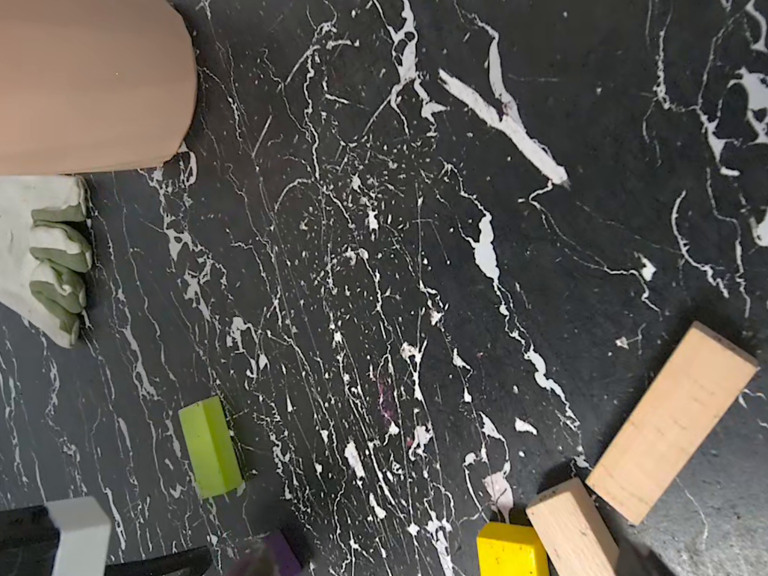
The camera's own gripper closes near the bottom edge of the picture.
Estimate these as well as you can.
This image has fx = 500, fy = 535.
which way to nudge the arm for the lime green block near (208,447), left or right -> left
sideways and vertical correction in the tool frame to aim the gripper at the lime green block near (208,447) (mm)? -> left 166 millimetres, then down 155 millimetres
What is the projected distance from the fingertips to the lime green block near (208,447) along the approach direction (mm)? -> 193 millimetres
